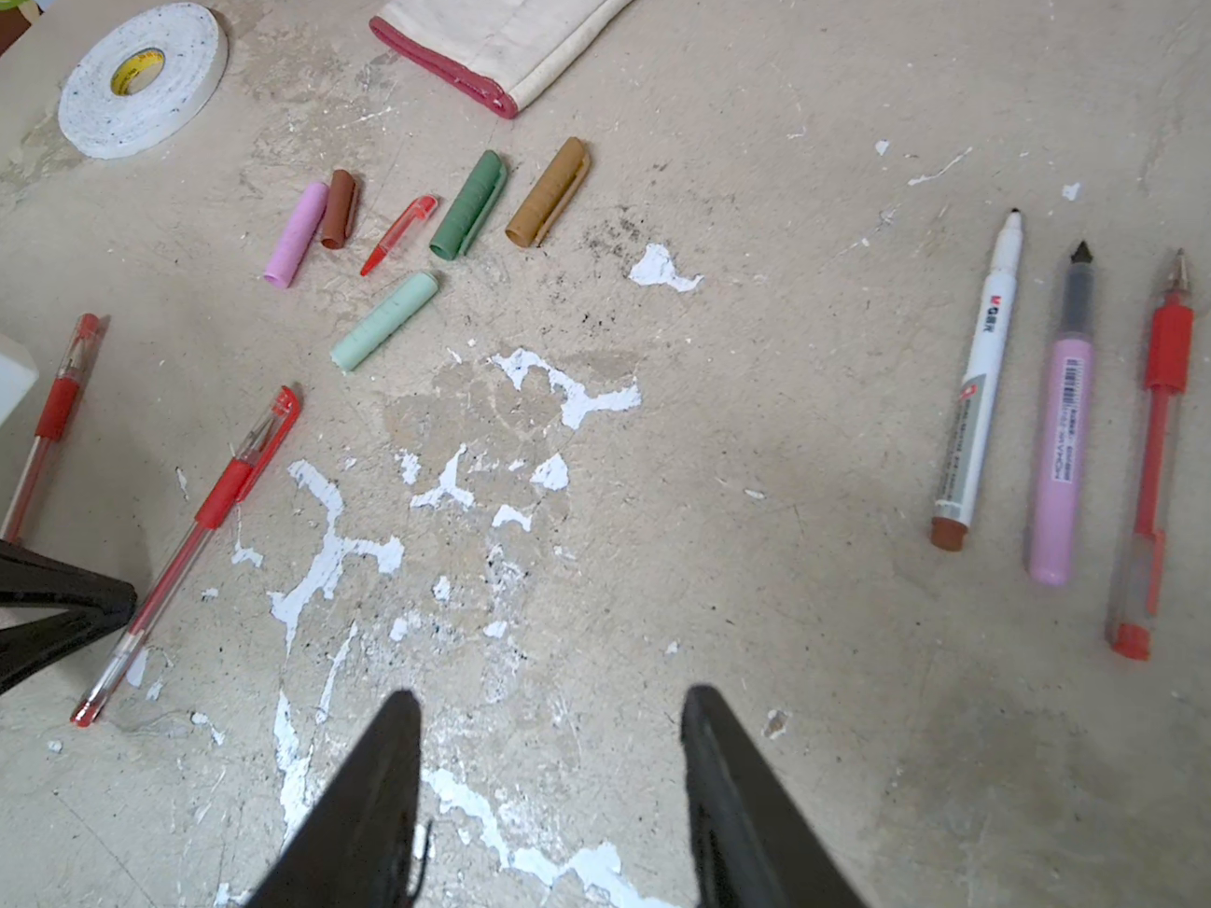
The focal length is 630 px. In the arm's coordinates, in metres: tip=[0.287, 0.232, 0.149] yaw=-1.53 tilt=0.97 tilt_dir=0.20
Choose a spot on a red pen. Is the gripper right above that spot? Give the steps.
Red pen: at (1172, 326)
Spot straight below the gripper: (638, 728)
Gap right in the picture ≈ 0.189 m
Gap up in the picture ≈ 0.113 m
Picture right, in the arm's axes = (cos(yaw), sin(yaw)) = (cos(-1.53), sin(-1.53)) = (0.041, -0.999)
Picture up, in the arm's axes = (-sin(yaw), cos(yaw)) = (0.999, 0.041)
Move = gap right × picture right + gap up × picture up = 0.189 × (0.041, -0.999) + 0.113 × (0.999, 0.041) = (0.121, -0.184) m
Goal = tip + move = (0.287, 0.232) + (0.121, -0.184) = (0.408, 0.048) m
Distance to move = √(0.121² + (-0.184)²) = 0.220 m
Lined up (within 0.02 m)? 0.220 ≥ 0.02, so no
